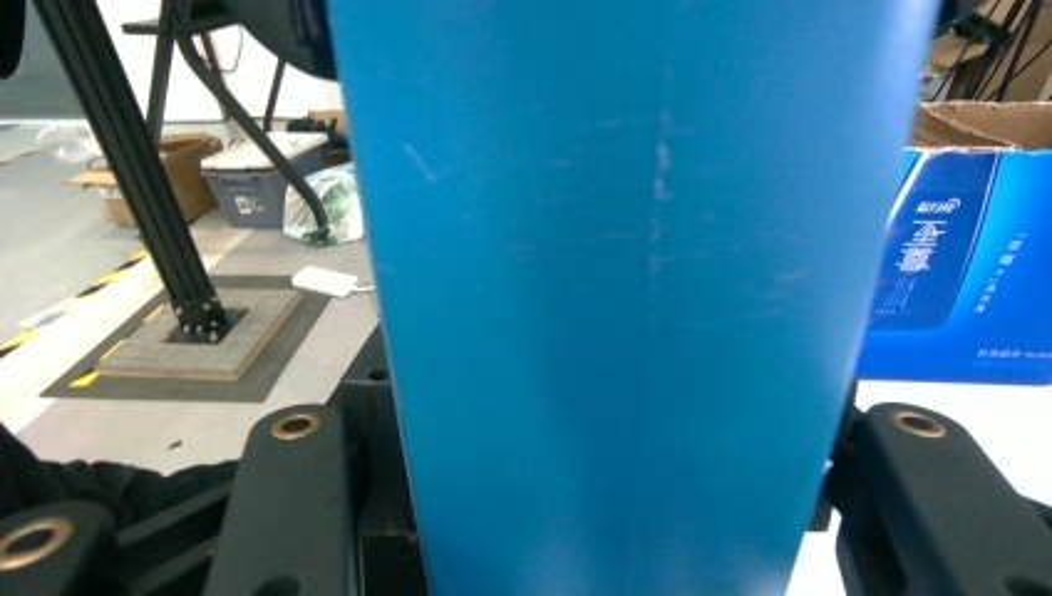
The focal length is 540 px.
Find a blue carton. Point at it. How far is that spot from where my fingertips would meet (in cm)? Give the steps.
Where the fingertips would meet: at (567, 328), depth ≈ 11.2 cm
Blue carton: at (958, 329), depth ≈ 34.3 cm
Forward = object depth - fingertip depth = 34.3 - 11.2 = 23.1 cm
Right of the fingertips ≈ 27.0 cm
Down from the fingertips ≈ 1.4 cm
Distance = √(forward² + right² + down²) = √(23.1² + 27.0² + 1.4²) = 35.6 cm
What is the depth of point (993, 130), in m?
0.365
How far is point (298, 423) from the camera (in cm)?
7.5
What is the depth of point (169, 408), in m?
1.350
